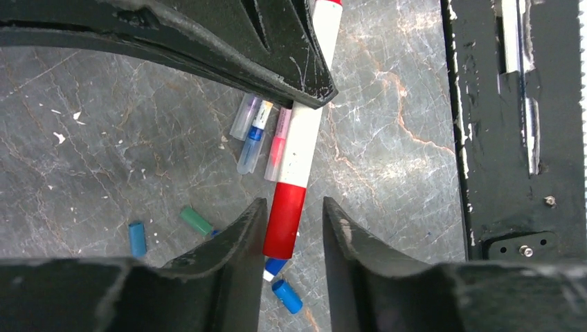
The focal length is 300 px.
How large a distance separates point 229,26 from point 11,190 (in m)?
0.299

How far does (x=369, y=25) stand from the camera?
258mm

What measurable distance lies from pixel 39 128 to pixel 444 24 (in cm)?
36.6

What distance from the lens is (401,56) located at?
0.865ft

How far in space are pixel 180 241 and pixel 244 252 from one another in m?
0.224

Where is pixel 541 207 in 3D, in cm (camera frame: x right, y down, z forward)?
(23.5, 3.9, 28.6)

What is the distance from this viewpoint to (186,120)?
26.3 cm

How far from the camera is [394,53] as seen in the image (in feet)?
0.863

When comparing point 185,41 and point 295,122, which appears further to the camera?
point 295,122

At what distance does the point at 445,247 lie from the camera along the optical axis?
293mm

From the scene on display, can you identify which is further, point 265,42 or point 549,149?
point 549,149

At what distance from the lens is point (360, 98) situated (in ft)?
0.877

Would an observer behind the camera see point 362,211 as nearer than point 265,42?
No

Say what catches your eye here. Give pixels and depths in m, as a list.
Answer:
- pen (299, 145): 0.124 m
- red cap (284, 221): 0.110 m

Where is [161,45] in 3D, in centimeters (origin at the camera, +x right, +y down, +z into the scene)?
(-4.0, -3.6, 8.8)

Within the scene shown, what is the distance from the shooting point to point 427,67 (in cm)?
26.6

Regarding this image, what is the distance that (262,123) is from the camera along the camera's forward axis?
25.7 centimetres

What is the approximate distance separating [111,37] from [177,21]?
0.022 metres
